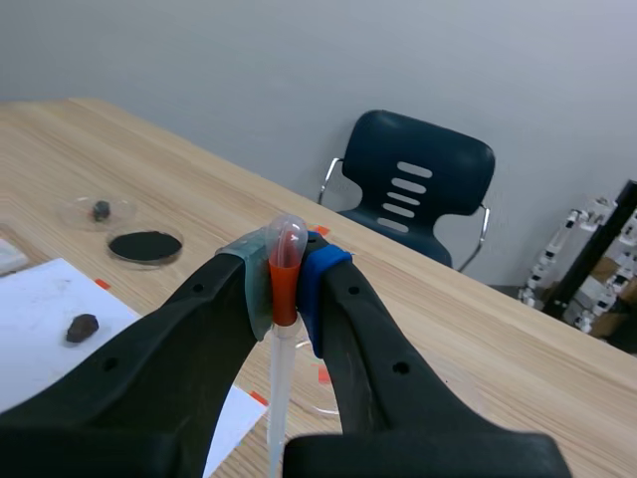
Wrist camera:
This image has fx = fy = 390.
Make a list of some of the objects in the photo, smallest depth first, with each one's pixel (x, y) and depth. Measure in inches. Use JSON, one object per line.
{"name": "dark rock", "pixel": [83, 326], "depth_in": 13.8}
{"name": "petri dish", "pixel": [313, 390], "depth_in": 14.6}
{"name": "white paper sheet", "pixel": [38, 304], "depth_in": 14.7}
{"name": "black powder", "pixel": [140, 246], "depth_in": 19.0}
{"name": "petri dish", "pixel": [142, 245], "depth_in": 19.1}
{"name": "petri dish", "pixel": [97, 213], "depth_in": 20.1}
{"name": "dark rock", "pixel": [101, 209], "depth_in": 20.1}
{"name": "dark blue chair", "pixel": [411, 173], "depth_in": 48.9}

